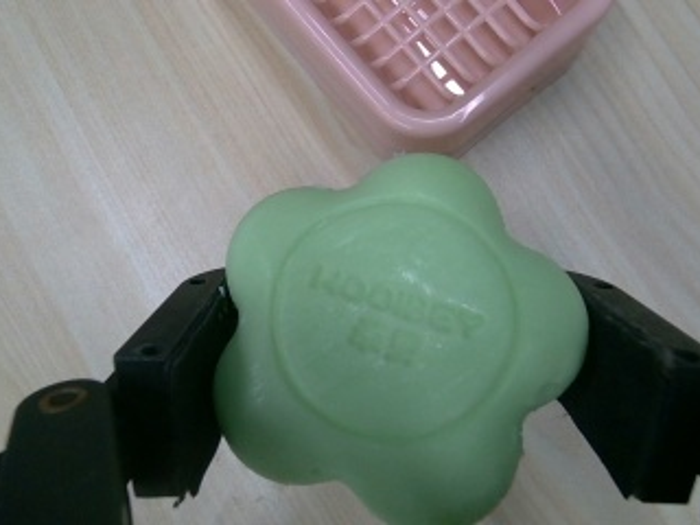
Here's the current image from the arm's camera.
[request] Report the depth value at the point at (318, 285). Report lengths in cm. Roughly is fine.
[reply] Its depth is about 6 cm.
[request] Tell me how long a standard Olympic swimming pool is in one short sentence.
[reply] A standard Olympic swimming pool is 50 metres long.
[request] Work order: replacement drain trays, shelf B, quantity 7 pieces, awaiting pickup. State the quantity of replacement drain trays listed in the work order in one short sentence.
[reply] The work order lists 7 pieces.
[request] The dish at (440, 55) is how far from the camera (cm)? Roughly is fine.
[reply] Somewhere near 15 cm.
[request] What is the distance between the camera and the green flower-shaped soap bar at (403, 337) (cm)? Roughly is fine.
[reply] Looks like 6 cm.
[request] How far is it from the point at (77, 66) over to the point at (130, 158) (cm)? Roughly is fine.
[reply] About 4 cm, straight-line.
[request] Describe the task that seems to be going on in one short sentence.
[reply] A gripper is holding a green soap bar near a pink dish, probably to place it there.
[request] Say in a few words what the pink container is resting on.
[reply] A light wood-grain surface.
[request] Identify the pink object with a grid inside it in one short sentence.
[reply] It looks like a plastic soap dish with a draining grid.
